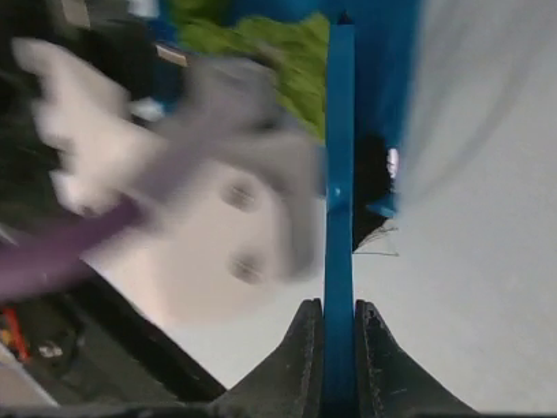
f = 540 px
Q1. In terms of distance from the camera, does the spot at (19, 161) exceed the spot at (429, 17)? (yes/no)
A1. No

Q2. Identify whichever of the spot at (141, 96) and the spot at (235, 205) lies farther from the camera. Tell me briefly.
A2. the spot at (141, 96)

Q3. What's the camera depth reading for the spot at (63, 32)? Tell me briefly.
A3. Depth: 14.0cm.

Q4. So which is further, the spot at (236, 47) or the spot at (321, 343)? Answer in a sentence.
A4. That's the spot at (236, 47).

